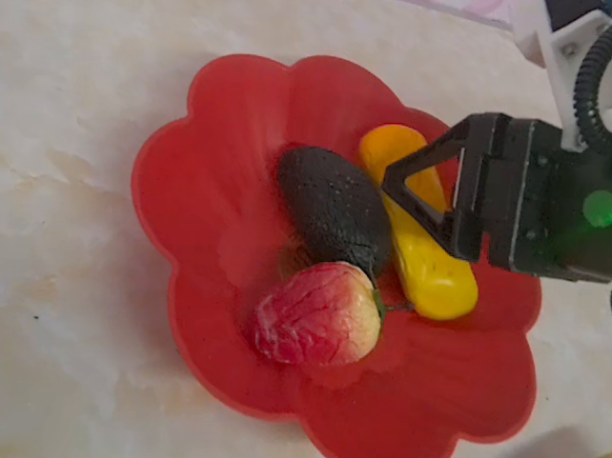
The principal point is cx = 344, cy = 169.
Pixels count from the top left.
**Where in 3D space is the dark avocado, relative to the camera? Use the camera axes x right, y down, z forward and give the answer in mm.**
(3, 12, 373)

